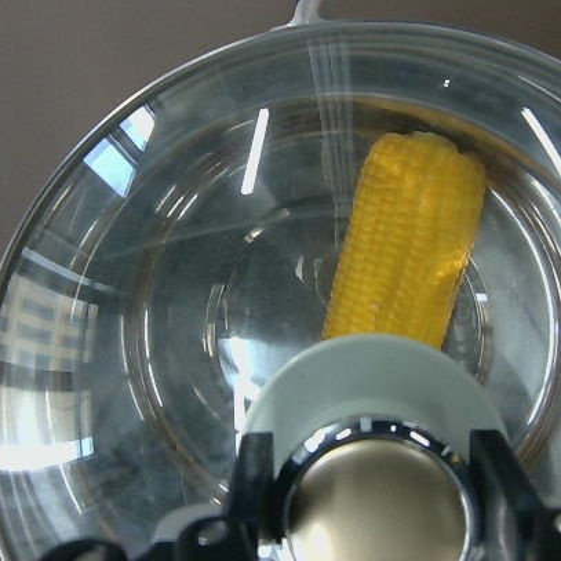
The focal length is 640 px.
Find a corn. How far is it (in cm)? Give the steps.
Location: (410, 237)
Edge pixels: (349, 228), (467, 257)
Span in the image = sqrt((467 - 349)^2 + (257 - 228)^2) = 122 px
True span ≈ 4.8 cm
Depth = focal length * true span / span in the image = 640 * 4.8 / 122 = 25.2 cm
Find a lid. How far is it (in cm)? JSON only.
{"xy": [164, 277], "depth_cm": 25.7}
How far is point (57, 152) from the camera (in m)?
0.342
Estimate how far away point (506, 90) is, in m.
0.193
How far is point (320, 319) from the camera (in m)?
0.296
